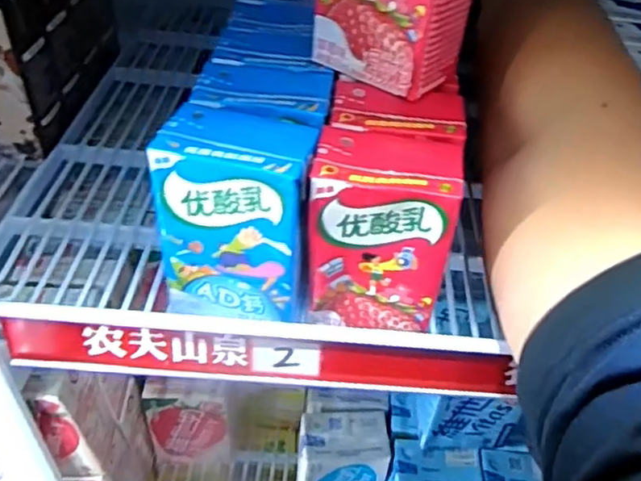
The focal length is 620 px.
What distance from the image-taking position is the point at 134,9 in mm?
658

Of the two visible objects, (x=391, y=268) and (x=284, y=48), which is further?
(x=284, y=48)

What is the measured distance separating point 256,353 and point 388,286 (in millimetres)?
75

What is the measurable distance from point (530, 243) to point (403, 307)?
0.070 m

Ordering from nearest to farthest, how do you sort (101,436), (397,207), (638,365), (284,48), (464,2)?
(638,365)
(397,207)
(464,2)
(284,48)
(101,436)

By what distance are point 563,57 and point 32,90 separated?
321mm

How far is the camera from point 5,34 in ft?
1.267

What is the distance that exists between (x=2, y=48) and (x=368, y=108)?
0.793 feet

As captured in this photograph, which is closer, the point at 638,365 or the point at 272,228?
the point at 638,365

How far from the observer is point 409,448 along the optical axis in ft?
1.469

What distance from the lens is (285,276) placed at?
29.0cm

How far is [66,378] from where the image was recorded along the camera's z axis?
361mm

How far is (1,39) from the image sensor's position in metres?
0.388

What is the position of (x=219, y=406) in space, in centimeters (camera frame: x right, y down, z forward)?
(-7.8, 13.0, 48.2)

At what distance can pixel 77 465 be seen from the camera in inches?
15.85

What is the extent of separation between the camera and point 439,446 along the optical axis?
443 mm

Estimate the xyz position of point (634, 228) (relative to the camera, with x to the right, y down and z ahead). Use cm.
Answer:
(12.5, -0.5, 23.6)

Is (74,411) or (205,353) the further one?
(74,411)

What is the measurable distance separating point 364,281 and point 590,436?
0.122 m

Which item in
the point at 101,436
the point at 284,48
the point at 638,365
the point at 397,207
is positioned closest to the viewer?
the point at 638,365

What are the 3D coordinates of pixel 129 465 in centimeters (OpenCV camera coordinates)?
(-14.7, 17.4, 47.8)

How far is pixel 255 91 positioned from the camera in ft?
1.007

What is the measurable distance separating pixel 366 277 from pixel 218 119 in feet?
0.325
